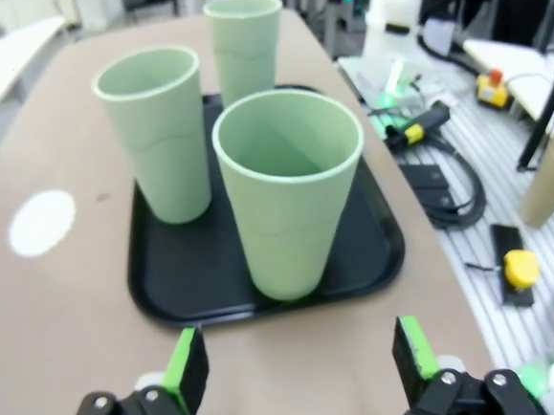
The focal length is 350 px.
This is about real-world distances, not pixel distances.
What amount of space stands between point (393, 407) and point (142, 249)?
273mm

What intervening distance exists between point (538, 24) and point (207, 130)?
2183 millimetres

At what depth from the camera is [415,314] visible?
0.288m

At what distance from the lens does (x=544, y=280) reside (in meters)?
0.449

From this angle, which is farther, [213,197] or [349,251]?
[213,197]

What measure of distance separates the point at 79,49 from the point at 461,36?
2.954 m

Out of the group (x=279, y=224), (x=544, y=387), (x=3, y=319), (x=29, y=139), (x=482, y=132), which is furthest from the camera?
(x=482, y=132)

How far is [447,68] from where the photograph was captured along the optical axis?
2.942 feet

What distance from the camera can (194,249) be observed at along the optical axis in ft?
1.092

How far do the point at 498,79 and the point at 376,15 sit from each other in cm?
35.9

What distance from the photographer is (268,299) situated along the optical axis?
0.299 m

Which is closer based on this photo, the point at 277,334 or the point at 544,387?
the point at 277,334

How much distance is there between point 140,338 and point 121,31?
0.766m

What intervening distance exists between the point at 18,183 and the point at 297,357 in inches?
17.17

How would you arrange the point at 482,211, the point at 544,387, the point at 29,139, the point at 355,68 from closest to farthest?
the point at 544,387, the point at 29,139, the point at 482,211, the point at 355,68

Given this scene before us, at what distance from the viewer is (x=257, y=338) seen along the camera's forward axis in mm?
279

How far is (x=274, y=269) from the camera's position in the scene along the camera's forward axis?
0.824 feet

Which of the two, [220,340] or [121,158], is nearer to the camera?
[220,340]

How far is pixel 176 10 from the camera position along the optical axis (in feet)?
8.440

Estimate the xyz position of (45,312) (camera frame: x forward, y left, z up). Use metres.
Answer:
(0.284, 0.232, -0.104)

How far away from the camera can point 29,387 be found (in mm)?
233

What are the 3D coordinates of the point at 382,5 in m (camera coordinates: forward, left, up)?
(0.624, -0.221, 0.425)

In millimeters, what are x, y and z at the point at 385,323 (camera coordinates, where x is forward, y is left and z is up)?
(285, -95, -102)
